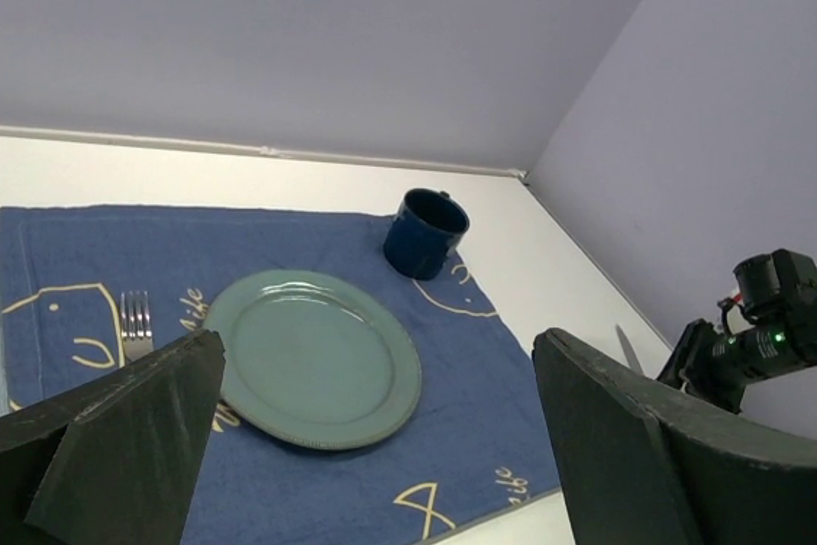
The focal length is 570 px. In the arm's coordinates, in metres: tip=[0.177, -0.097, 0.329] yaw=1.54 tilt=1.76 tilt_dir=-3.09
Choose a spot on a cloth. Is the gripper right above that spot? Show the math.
Cloth: at (286, 516)
Going straight down, the gripper lands: below the image
Offset right in the image ≈ 0.038 m
Offset up in the image ≈ 0.116 m
Image right, in the arm's axes = (cos(yaw), sin(yaw)) = (cos(1.54), sin(1.54)) = (0.031, 1.000)
Image up, in the arm's axes = (-sin(yaw), cos(yaw)) = (-1.000, 0.031)
Move = offset right × image right + offset up × image up = 0.038 × (0.031, 1.000) + 0.116 × (-1.000, 0.031) = (-0.115, 0.042) m
New position = tip + move = (0.177, -0.097) + (-0.115, 0.042) = (0.062, -0.055) m
Length of the move = √((-0.115)² + 0.042²) = 0.122 m
Lined up (within 0.02 m)? 0.122 ≥ 0.02, so no
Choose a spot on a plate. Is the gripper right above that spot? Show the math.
Plate: at (325, 374)
Going straight down, the gripper lands: below the image
Offset right in the image ≈ 0.052 m
Offset up in the image ≈ 0.260 m
Image right, in the arm's axes = (cos(yaw), sin(yaw)) = (cos(1.54), sin(1.54)) = (0.031, 1.000)
Image up, in the arm's axes = (-sin(yaw), cos(yaw)) = (-1.000, 0.031)
Move = offset right × image right + offset up × image up = 0.052 × (0.031, 1.000) + 0.260 × (-1.000, 0.031) = (-0.258, 0.060) m
New position = tip + move = (0.177, -0.097) + (-0.258, 0.060) = (-0.081, -0.037) m
Length of the move = √((-0.258)² + 0.060²) = 0.265 m
Lined up (within 0.02 m)? 0.265 ≥ 0.02, so no
